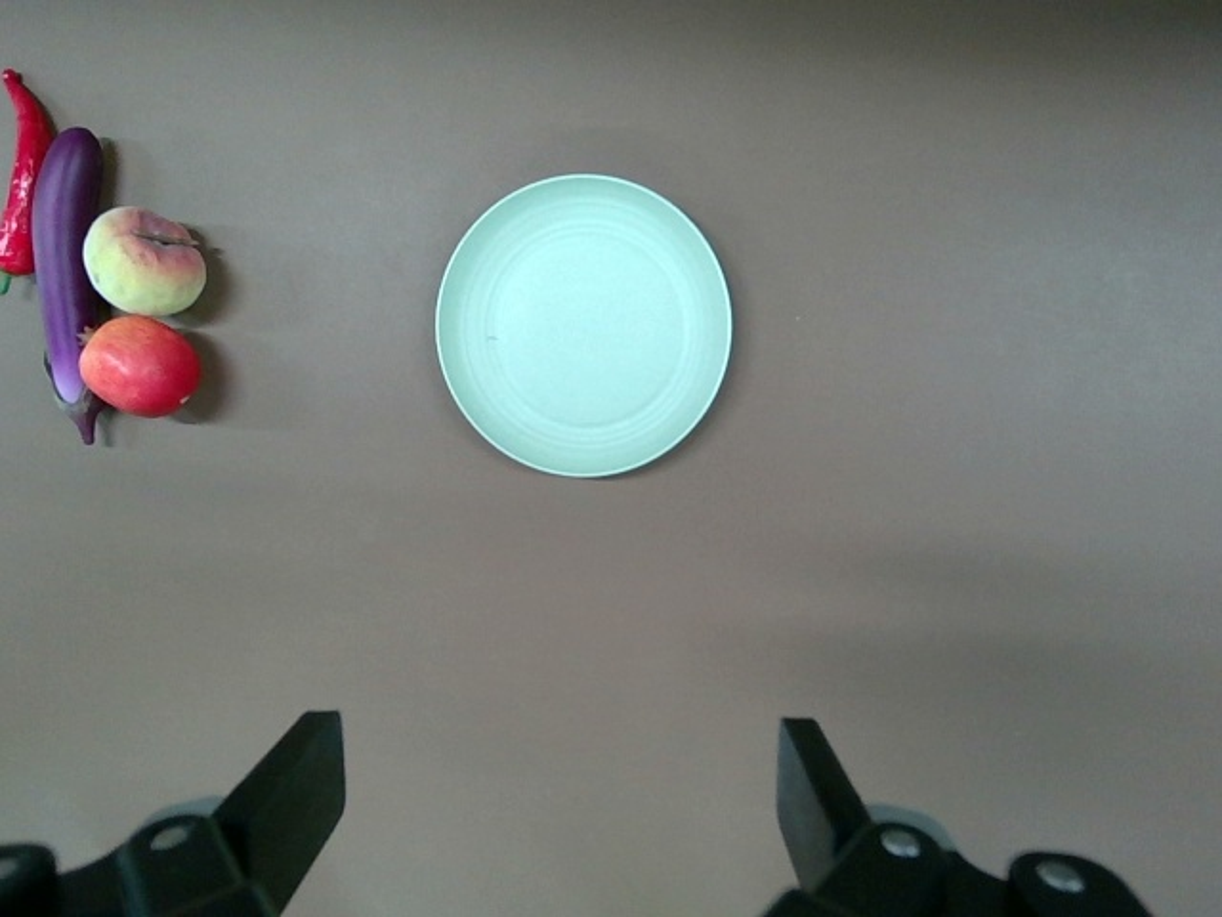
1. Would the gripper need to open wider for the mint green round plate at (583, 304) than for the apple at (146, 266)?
Yes
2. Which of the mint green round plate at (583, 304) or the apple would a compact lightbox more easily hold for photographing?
The apple
